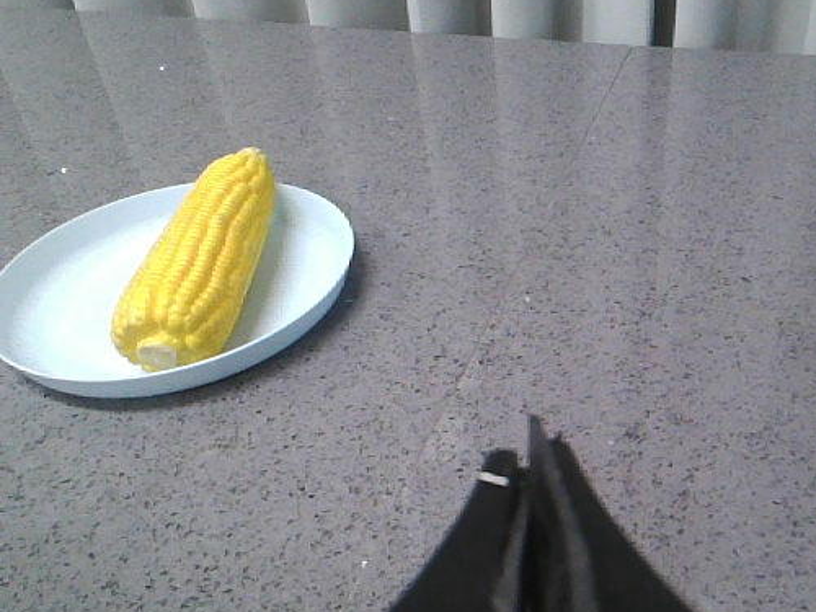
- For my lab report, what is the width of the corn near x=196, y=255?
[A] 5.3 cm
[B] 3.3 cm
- [A]
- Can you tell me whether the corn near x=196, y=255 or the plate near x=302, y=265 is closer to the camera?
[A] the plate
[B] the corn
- [B]
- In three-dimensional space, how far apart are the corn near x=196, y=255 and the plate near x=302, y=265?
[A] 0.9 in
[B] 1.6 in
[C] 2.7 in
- [C]
